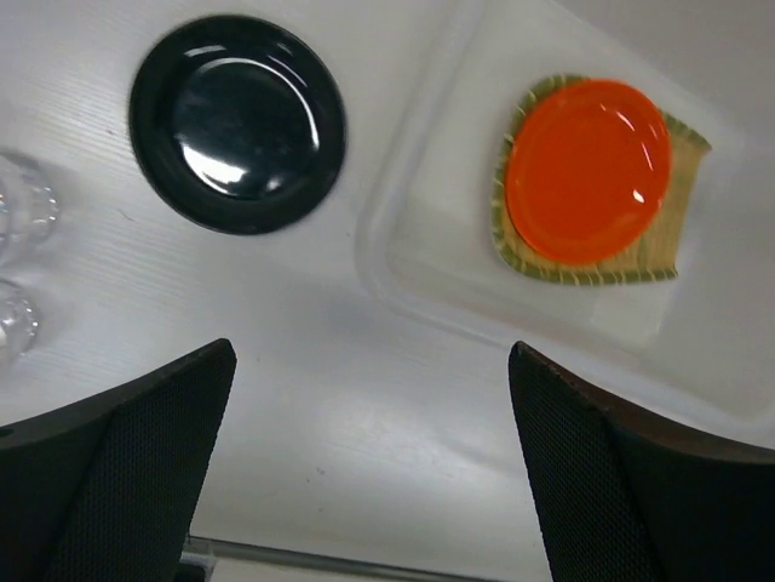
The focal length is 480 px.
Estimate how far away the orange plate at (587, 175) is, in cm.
38.1
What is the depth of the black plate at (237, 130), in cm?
33.5
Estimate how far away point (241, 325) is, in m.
0.382
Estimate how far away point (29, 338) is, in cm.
34.2
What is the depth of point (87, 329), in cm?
35.2
